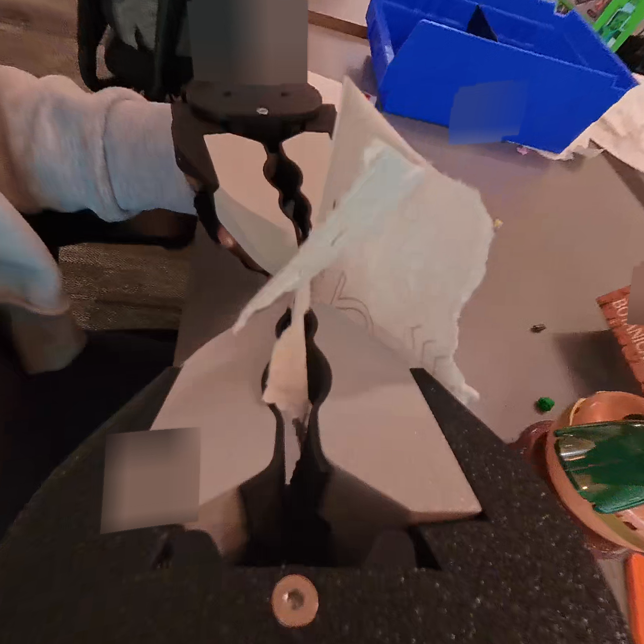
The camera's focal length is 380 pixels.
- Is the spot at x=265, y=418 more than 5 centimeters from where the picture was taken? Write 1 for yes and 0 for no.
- 1
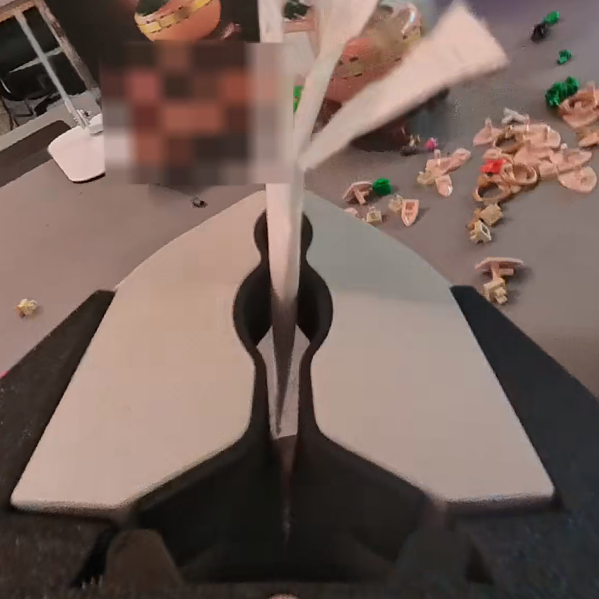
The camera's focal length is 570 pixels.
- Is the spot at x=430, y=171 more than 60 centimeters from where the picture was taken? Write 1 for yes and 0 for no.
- 0
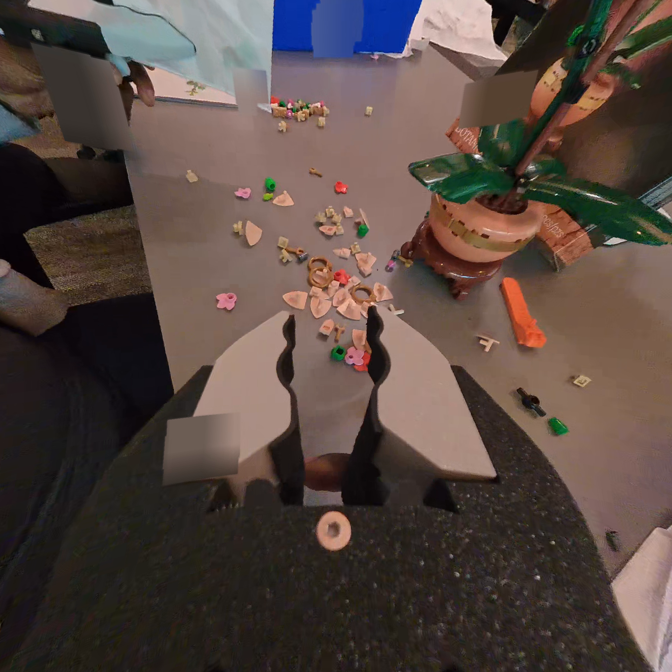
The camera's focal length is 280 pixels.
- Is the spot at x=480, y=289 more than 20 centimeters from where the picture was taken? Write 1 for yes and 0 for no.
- 1
